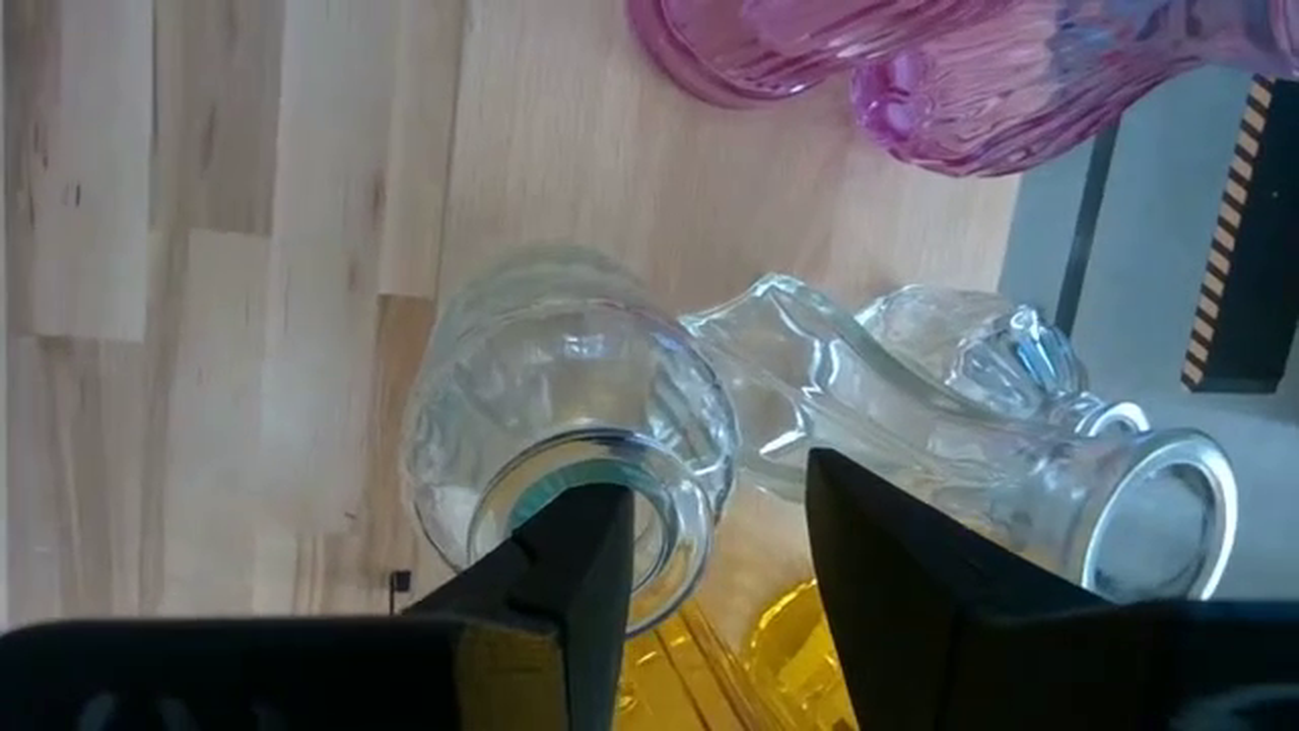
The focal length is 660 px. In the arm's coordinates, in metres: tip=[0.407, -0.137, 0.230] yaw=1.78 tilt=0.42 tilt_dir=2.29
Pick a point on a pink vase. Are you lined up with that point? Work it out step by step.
Pink vase: pixel (999, 92)
Going straight down, the gripper lands at: (509, 332)
Offset right in the image ~ 0.089 m
Offset up in the image ~ 0.076 m
Image right, in the arm's axes = (cos(yaw), sin(yaw)) = (cos(1.78), sin(1.78)) = (-0.208, 0.978)
Image up, in the arm's axes = (-sin(yaw), cos(yaw)) = (-0.978, -0.208)
Move = offset right * image right + offset up * image up = 0.089 * (-0.208, 0.978) + 0.076 * (-0.978, -0.208) = (-0.093, 0.071) m
Goal = tip + move = (0.407, -0.137) + (-0.093, 0.071) = (0.314, -0.066) m
Distance to move = sqrt((-0.093)**2 + 0.071**2) = 0.117 m
Lined up (within 0.02 m)? 0.117 >= 0.02, so no
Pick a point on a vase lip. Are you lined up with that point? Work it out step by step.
Vase lip: pixel (1170, 447)
Going straight down, the gripper lands at: (509, 332)
Offset right in the image ~ 0.054 m
Offset up in the image ~ 0.009 m (measured in the arm's xy plane; from this camera angle, the point appears below the landing spot)
Image right, in the arm's axes = (cos(yaw), sin(yaw)) = (cos(1.78), sin(1.78)) = (-0.208, 0.978)
Image up, in the arm's axes = (-sin(yaw), cos(yaw)) = (-0.978, -0.208)
Move = offset right * image right + offset up * image up = 0.054 * (-0.208, 0.978) + 0.009 * (-0.978, -0.208) = (-0.020, 0.051) m
Goal = tip + move = (0.407, -0.137) + (-0.020, 0.051) = (0.387, -0.086) m
Distance to move = sqrt((-0.020)**2 + 0.051**2) = 0.055 m
Lined up (within 0.02 m)? 0.055 >= 0.02, so no
